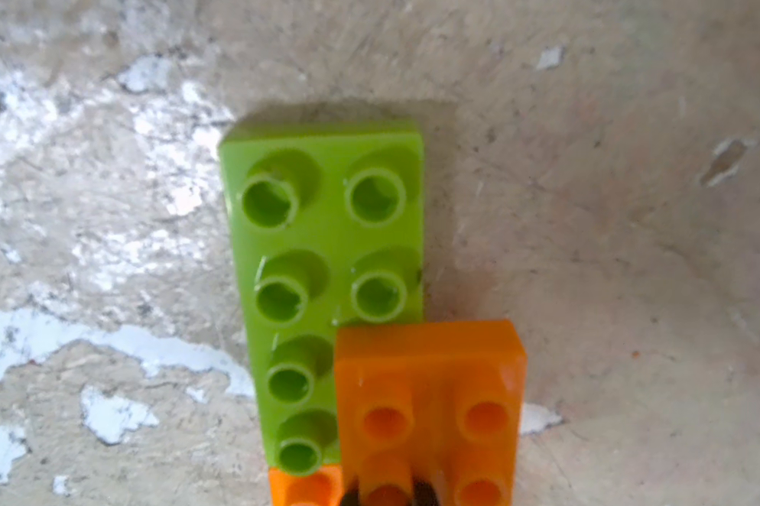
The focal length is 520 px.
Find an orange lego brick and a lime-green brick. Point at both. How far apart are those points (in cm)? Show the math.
Orange lego brick: pixel (307, 497), depth ≈ 10.1 cm
Lime-green brick: pixel (323, 188), depth ≈ 8.0 cm
Difference in the image plane ≈ 5.6 cm
Depth difference = 10.1 − 8.0 = 2.1 cm
Straight-line distance = √(difference in the image plane² + depth difference²) = √(5.6² + 2.1²) = 6.0 cm
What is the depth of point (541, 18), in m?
0.082
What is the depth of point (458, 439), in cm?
8.9
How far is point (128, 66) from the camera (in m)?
0.083
